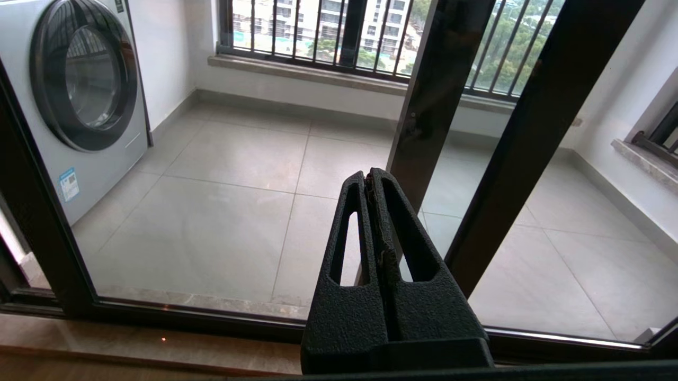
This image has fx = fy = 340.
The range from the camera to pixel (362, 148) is 1.88 m.
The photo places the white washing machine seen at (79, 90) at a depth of 1.01 m.
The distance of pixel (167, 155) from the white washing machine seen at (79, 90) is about 0.55 m.
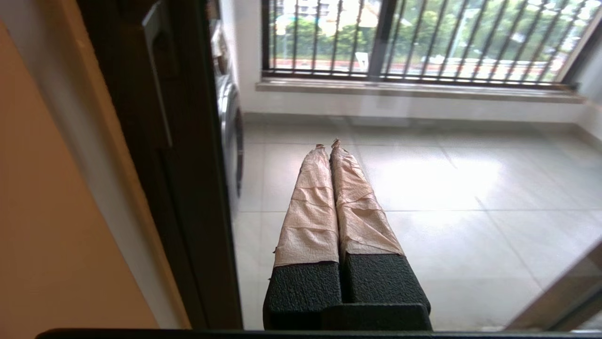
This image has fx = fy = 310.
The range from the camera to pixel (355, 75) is 2.10 m.
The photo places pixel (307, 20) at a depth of 1.86 m.
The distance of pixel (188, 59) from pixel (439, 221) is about 1.52 m.
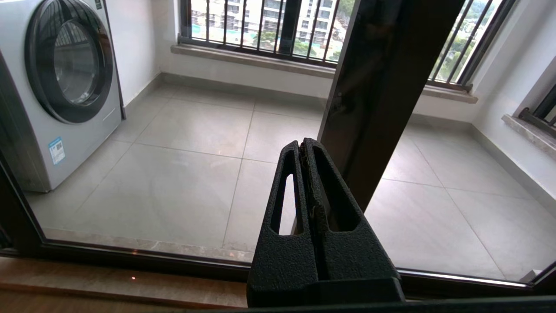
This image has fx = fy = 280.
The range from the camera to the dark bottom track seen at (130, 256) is 0.92 m.
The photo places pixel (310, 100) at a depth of 2.11 m.
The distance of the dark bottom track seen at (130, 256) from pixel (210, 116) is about 1.01 m.
